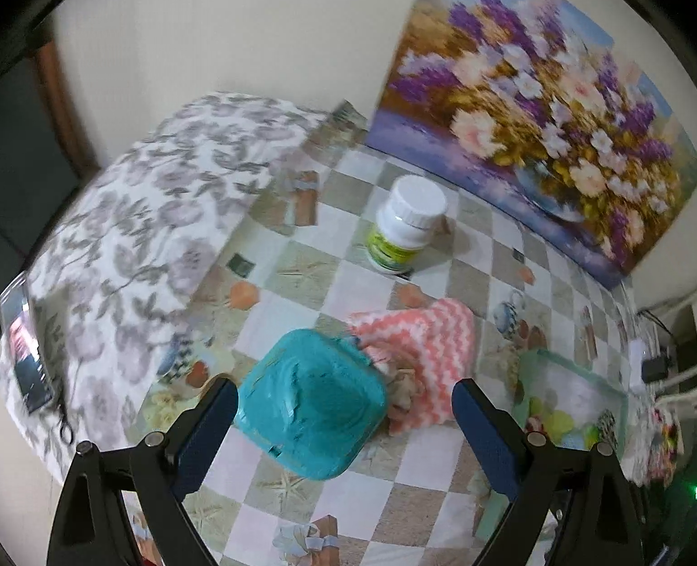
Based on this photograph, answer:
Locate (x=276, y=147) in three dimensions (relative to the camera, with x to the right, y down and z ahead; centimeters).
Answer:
(-10.8, -20.9, 37.9)

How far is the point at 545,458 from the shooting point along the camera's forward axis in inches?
2.08

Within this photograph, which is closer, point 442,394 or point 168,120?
point 442,394

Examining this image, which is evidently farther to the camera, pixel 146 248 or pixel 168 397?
pixel 146 248

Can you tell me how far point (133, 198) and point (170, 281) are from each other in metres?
0.171

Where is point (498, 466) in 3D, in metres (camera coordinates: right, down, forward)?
(0.048, 0.056, 0.063)

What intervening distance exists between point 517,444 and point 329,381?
0.381 ft

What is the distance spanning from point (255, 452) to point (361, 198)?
31.7 centimetres

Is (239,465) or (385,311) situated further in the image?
(385,311)

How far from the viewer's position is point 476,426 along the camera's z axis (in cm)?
8.3

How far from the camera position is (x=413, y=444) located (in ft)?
0.751

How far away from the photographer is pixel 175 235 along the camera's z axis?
0.282 meters

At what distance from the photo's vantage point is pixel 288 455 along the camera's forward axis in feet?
0.447

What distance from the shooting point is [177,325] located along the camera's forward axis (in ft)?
0.747

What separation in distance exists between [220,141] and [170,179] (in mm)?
105

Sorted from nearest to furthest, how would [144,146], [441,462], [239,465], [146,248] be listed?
[239,465]
[441,462]
[146,248]
[144,146]

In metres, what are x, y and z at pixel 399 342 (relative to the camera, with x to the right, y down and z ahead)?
(0.048, 0.055, 0.254)

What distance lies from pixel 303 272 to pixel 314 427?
17.5 cm

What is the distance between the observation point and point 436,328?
9.69 inches

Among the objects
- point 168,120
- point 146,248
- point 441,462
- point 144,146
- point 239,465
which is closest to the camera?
point 239,465

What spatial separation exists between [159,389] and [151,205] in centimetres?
24.3

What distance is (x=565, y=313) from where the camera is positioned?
1.115 ft

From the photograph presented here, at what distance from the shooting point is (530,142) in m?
0.314
